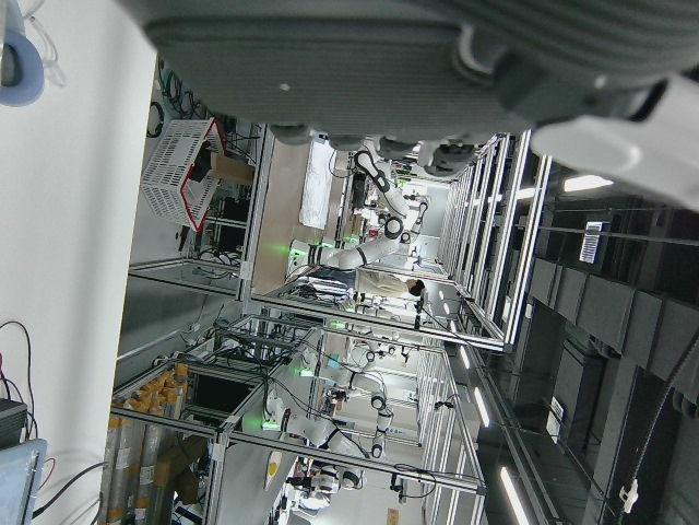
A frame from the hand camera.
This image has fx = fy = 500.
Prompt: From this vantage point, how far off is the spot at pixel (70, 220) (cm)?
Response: 93.5 cm

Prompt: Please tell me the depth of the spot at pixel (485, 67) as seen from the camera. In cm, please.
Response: 8.8 cm

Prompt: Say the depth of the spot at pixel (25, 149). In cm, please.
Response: 84.6 cm

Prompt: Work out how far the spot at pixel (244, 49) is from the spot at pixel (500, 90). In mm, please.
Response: 47 mm

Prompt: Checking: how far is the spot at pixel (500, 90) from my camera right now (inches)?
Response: 3.6 in

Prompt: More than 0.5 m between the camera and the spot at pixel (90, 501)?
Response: yes

